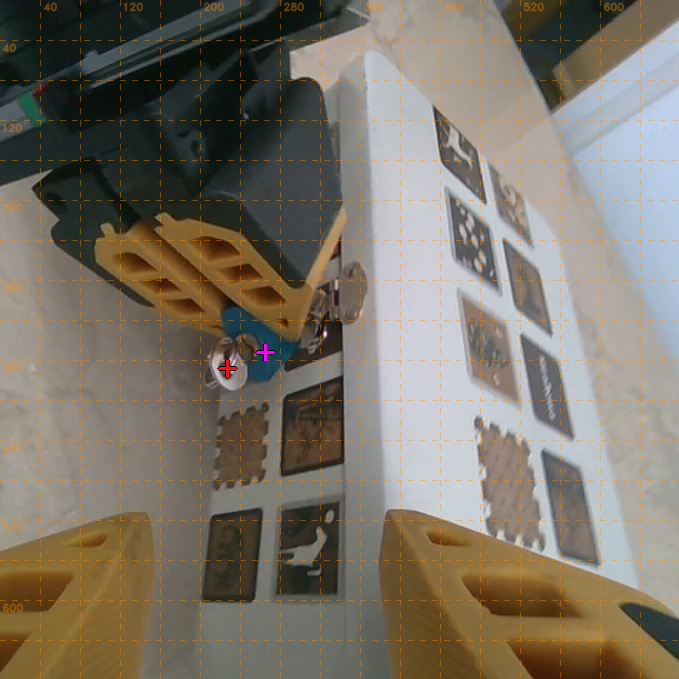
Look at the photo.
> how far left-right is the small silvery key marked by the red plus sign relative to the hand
left 1.2 centimetres
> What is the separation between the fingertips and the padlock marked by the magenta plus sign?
7.8 centimetres
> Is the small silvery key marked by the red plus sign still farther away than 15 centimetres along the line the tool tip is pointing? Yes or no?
no
